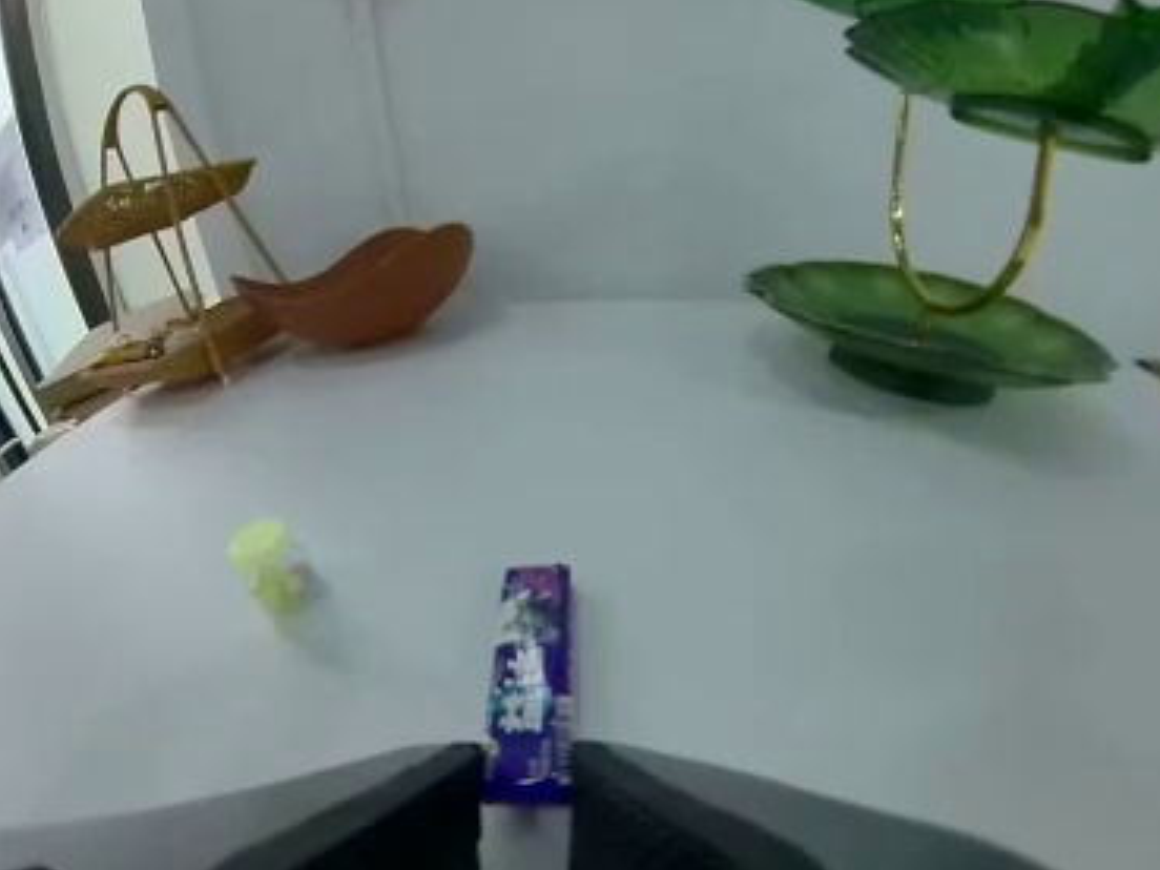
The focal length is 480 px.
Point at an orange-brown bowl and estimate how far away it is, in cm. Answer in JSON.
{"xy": [395, 275], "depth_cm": 36.2}
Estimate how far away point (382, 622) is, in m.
0.165
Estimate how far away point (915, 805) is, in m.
0.088
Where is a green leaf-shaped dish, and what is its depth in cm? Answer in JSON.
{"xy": [858, 310], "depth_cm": 31.6}
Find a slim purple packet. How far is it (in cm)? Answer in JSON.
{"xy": [531, 720], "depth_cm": 11.5}
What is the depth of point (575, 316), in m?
0.438
